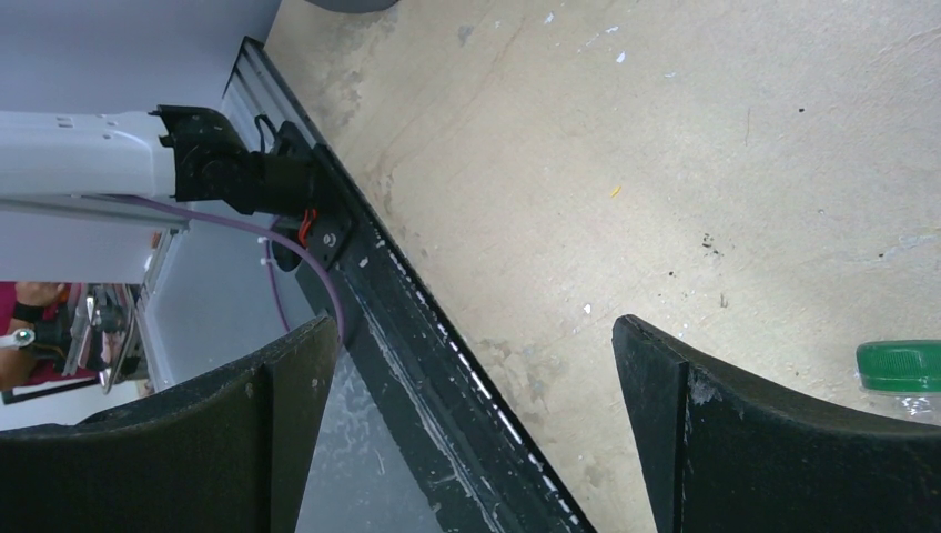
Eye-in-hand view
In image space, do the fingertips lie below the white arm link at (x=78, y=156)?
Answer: yes
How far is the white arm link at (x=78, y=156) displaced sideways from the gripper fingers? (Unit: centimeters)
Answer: 30.7 cm to the left
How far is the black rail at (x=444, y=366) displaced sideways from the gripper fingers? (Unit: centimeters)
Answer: 2.7 cm to the left
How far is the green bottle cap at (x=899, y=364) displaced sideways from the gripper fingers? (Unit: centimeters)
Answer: 16.3 cm to the right
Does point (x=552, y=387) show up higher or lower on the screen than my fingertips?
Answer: lower
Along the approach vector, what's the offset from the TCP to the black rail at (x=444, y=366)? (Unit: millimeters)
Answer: 106 mm
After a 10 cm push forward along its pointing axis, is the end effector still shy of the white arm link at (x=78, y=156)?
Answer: yes
